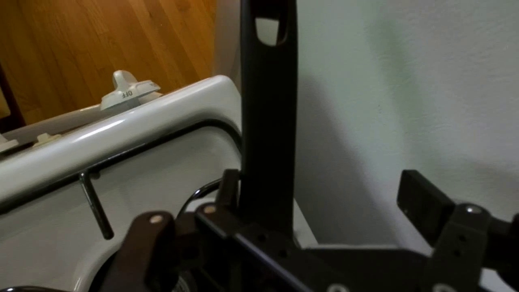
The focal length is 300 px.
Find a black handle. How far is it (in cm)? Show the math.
Location: (269, 61)
Opposite edges: (242, 116), (295, 117)
Size in the image = sqrt((295 - 242)**2 + (117 - 116)**2) = 53 px
Physical size ~ 2.8 cm
Depth = focal length * physical size / size in the image = 300 * 2.8 / 53 = 15.8 cm
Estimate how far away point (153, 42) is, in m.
1.24
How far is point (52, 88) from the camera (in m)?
1.13
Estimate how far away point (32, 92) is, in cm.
112.1
